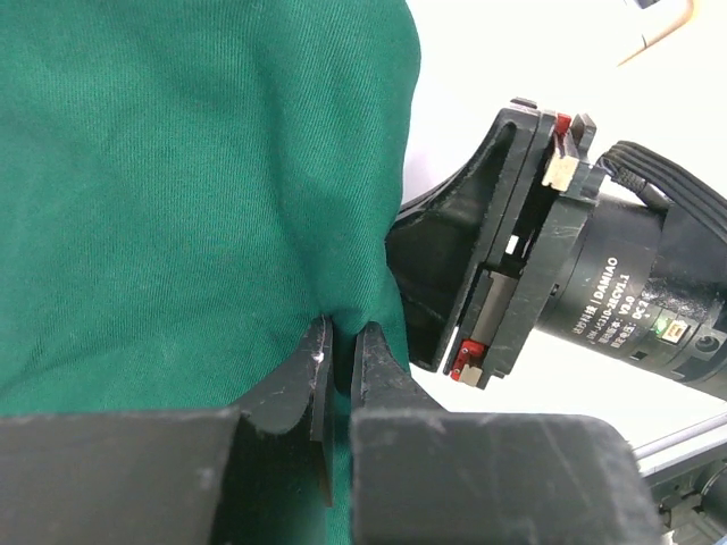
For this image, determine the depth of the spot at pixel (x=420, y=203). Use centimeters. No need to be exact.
17 cm.
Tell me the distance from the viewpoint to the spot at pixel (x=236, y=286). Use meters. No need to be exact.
0.13 m.
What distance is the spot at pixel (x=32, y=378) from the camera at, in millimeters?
141 mm.
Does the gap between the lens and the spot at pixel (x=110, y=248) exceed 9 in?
No.
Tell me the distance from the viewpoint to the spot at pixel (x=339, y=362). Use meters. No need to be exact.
0.13 m.
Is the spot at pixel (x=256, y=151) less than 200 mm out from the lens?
Yes.
